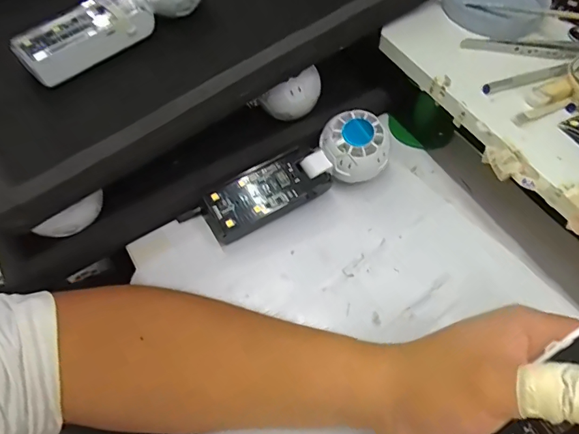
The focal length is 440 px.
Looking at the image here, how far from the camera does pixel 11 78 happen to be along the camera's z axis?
0.390m

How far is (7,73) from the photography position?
0.383 metres

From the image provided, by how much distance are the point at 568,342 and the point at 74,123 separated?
18.02 inches

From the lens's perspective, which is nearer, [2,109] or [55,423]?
[55,423]

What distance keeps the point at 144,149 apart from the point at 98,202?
70mm

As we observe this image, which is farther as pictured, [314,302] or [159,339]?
[314,302]

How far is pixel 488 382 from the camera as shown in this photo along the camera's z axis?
0.612ft

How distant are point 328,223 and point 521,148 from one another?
6.54 inches

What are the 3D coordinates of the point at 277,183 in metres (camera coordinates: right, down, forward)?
(-0.010, -0.029, 0.379)

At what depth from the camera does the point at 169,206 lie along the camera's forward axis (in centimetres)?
39.0

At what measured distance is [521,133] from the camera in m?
0.331

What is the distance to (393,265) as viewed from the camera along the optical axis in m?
0.362

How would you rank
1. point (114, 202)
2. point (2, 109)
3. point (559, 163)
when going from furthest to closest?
point (2, 109) → point (114, 202) → point (559, 163)

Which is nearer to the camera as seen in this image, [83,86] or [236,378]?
[236,378]

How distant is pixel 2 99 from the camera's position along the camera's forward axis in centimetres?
43.1

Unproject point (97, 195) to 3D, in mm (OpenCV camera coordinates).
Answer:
(-148, -16, 352)

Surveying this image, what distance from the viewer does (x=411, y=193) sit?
405mm

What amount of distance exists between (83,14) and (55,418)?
0.312m

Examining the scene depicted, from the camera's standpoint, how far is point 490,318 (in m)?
0.217

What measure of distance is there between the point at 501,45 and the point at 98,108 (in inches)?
15.14

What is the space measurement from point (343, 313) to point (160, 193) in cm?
18.4

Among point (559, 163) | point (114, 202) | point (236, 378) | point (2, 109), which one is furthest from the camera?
point (2, 109)

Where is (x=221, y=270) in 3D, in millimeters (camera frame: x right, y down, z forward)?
(-57, 45, 377)
